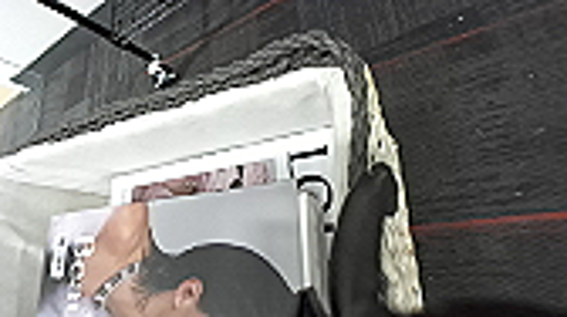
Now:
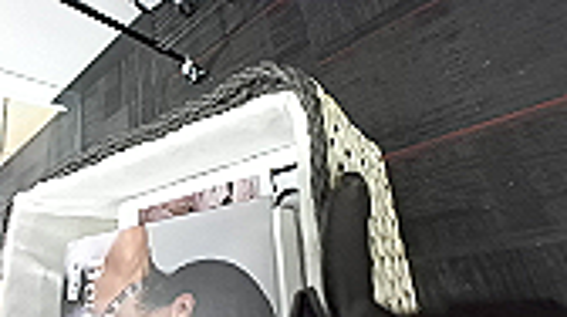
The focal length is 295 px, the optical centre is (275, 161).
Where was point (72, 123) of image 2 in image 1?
[32, 107]
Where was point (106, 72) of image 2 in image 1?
[73, 55]
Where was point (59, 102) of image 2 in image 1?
[18, 82]
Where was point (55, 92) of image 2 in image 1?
[15, 71]
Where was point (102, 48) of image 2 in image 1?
[66, 31]
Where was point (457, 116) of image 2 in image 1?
[487, 197]
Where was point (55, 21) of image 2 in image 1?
out of view
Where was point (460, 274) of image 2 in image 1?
out of view
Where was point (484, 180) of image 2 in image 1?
[516, 299]
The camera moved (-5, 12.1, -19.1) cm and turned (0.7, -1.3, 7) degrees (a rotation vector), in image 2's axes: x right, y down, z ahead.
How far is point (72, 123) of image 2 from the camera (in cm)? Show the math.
In image 1: (32, 107)
Lens distortion: small
Without the rotation = (32, 107) rotated by (-0.7, 1.3, -7) degrees = (39, 141)
Shift in x = 39 − 72 = -33 px
Pixels from centre = 39 − 275 = -236 px
Depth = (focal length × move right − pixels from centre × move ahead) ÷ shift = (295 × (-5) − (-236) × (-19.1)) ÷ (-33) = (-1475 − 4507.6) ÷ (-33) = -5982.6 ÷ (-33) = 181.3 cm
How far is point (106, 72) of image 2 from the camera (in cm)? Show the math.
In image 1: (73, 55)
Lens distortion: small
Without the rotation = (73, 55) rotated by (-0.7, 1.3, -7) degrees = (73, 85)
Shift in x = 73 − 106 = -33 px
Pixels from centre = 73 − 275 = -202 px
Depth = (focal length × move right − pixels from centre × move ahead) ÷ shift = (295 × (-5) − (-202) × (-19.1)) ÷ (-33) = (-1475 − 3858.2) ÷ (-33) = -5333.2 ÷ (-33) = 161.6 cm
